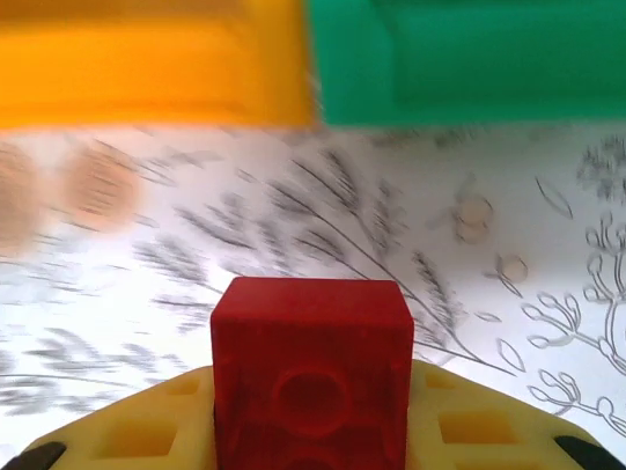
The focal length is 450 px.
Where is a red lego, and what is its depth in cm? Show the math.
Location: (313, 353)
Edge pixels: (215, 385), (409, 385)
Apparent size = 409 - 215 = 194 px
Actual size ~ 3.1 cm
Distance from the camera = focal length * actual size / apparent size = 450 * 3.1 / 194 = 7.2 cm
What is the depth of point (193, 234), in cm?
14.7
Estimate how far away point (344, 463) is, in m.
0.07
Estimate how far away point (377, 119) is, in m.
0.10
